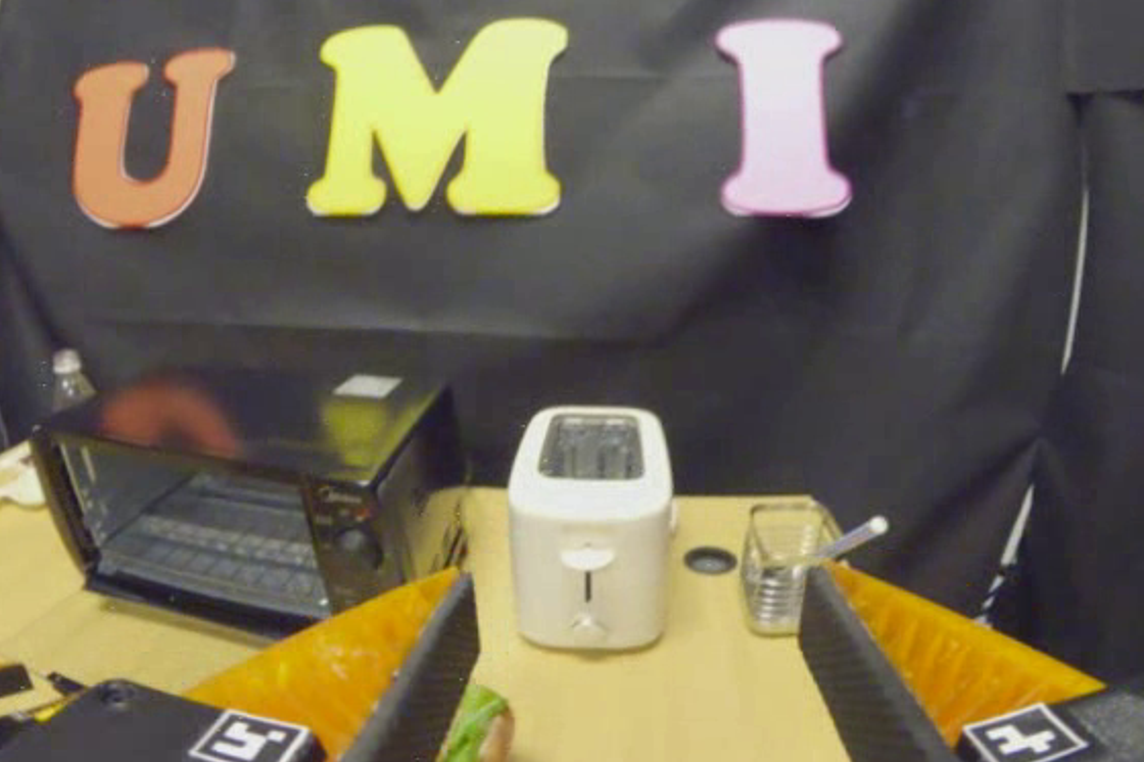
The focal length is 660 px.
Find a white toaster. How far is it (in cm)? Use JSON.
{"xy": [593, 515], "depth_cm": 47.8}
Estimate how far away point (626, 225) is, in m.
0.826
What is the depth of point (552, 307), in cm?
84.7
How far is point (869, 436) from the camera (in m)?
0.870
